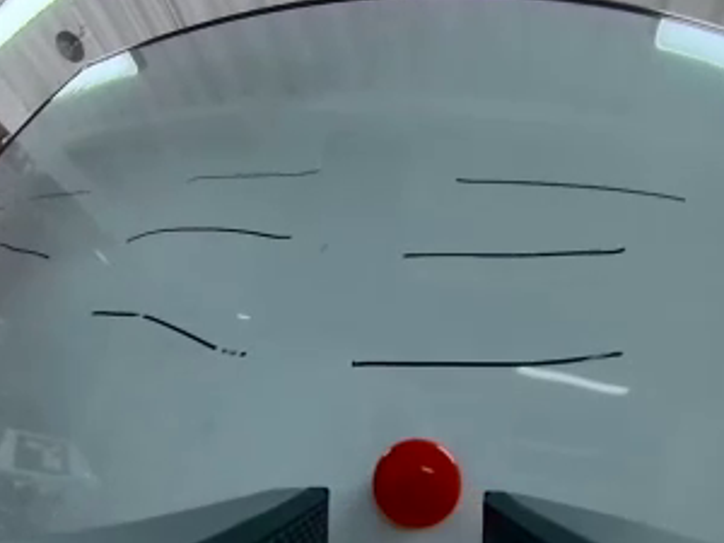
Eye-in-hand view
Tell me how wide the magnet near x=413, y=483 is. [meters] roughly 0.030 m
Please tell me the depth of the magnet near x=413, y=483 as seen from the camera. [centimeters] I'd say 11.4 cm.
